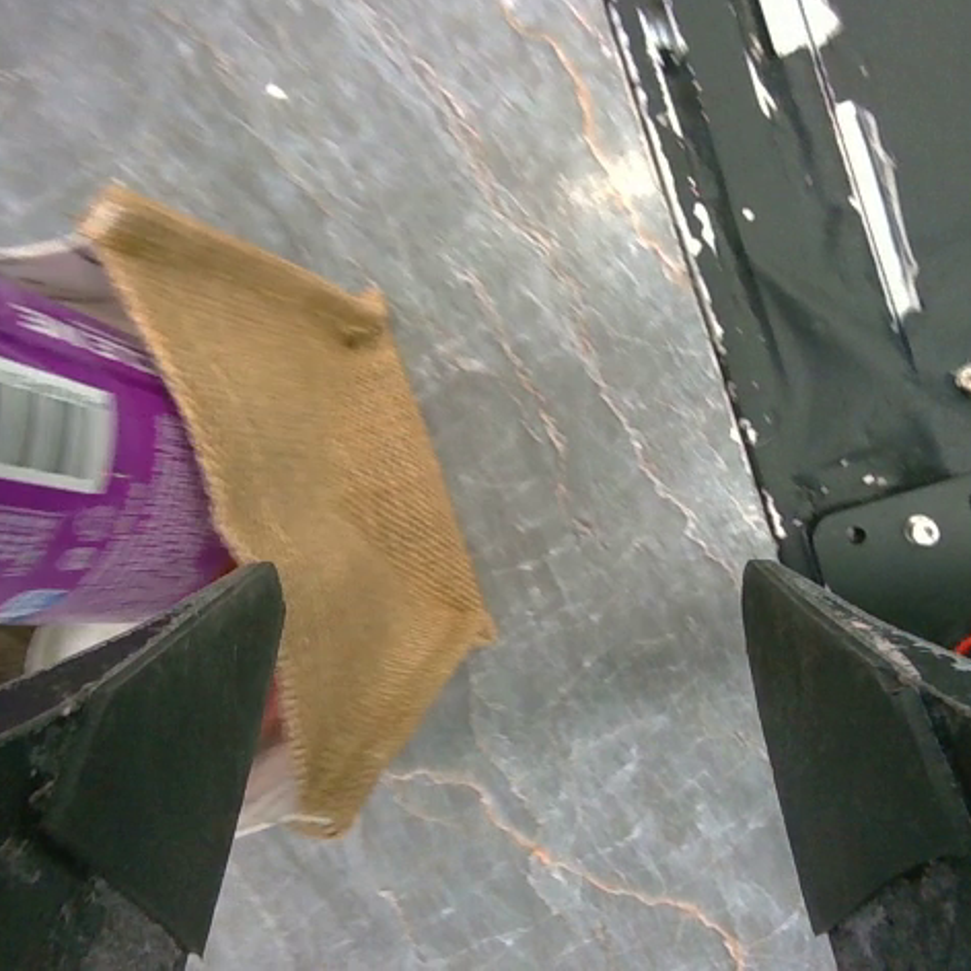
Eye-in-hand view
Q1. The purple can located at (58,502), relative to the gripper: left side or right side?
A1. left

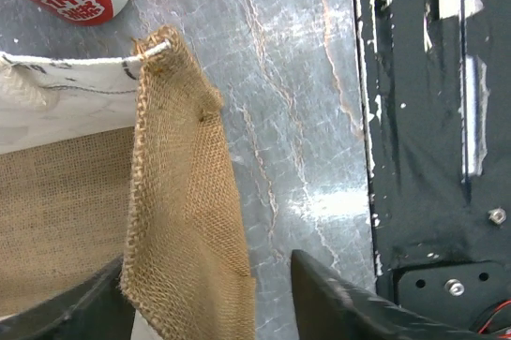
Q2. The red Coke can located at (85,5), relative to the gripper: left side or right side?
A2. left

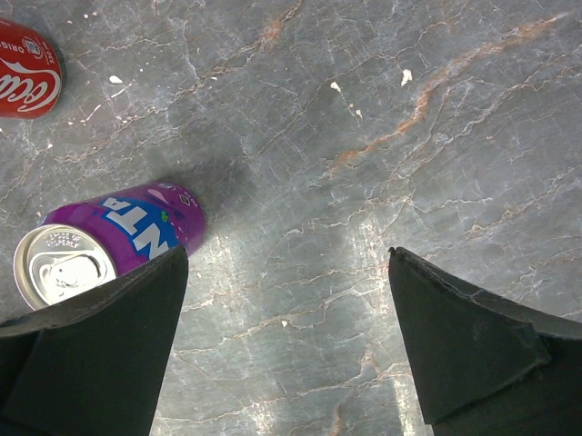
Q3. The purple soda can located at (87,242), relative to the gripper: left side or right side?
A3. left

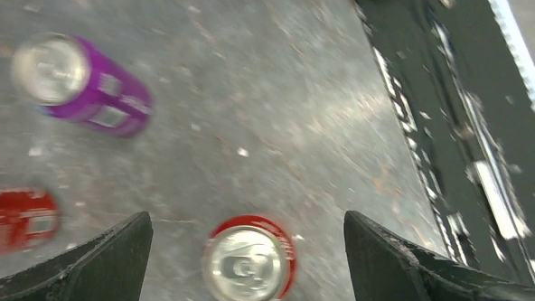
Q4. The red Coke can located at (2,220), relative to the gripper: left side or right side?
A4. left

